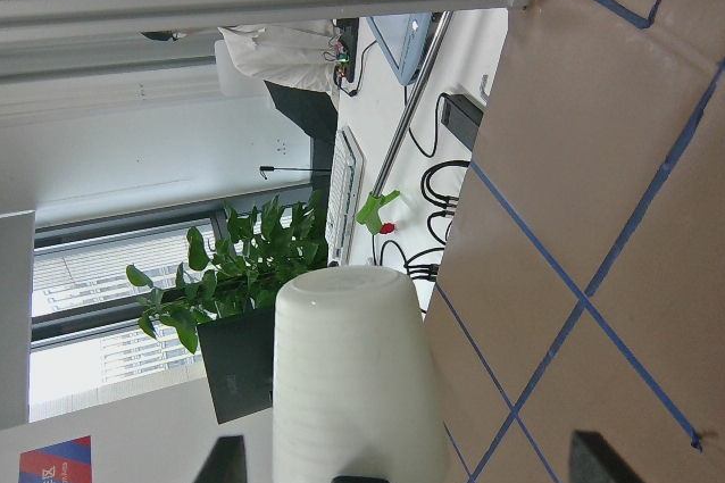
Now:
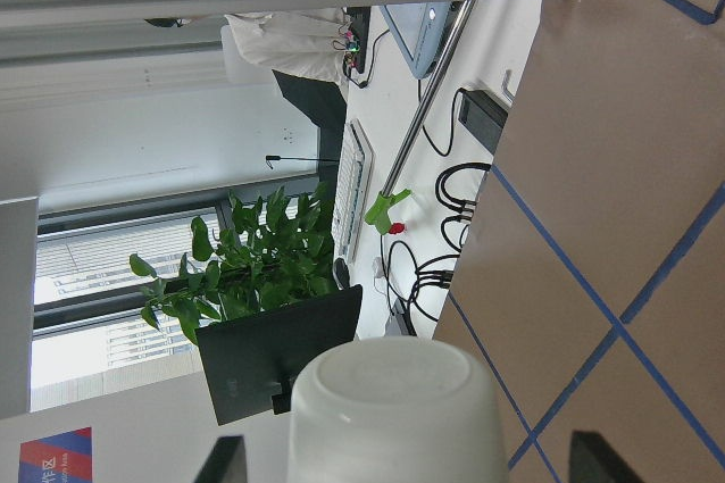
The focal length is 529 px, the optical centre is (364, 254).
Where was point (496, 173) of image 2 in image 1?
[474, 168]
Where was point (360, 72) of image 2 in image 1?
[350, 81]
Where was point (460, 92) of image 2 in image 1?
[442, 96]
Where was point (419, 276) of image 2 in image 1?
[409, 270]
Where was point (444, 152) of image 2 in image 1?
[430, 153]
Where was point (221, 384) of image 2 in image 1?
[221, 381]
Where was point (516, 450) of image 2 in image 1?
[501, 427]
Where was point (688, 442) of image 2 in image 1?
[646, 399]
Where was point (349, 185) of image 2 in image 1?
[341, 189]
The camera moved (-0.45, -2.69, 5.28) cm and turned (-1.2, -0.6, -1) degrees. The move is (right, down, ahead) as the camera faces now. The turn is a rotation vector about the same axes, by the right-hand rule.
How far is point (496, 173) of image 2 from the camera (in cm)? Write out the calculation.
Same point in image 1: (474, 168)
Lens distortion: small
With the camera's turn undone = (474, 168) rotated by (1.2, 0.6, 1) degrees = (482, 158)
Shift in y = 158 − 173 = -15 px
Pixels from centre = 158 − 254 = -96 px
Depth = (focal length × move down − pixels from centre × move ahead) ÷ shift = (529 × (-2.69) − (-96) × 5.28) ÷ (-15) = (-1423.01 − (-506.88)) ÷ (-15) = -916.13 ÷ (-15) = 61.1 cm
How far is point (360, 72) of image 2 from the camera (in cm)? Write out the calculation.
Same point in image 1: (350, 81)
Lens distortion: small
With the camera's turn undone = (350, 81) rotated by (1.2, 0.6, 1) degrees = (359, 69)
Shift in y = 69 − 72 = -3 px, too small to triangulate
Depth by eye ≈ 116.3 cm
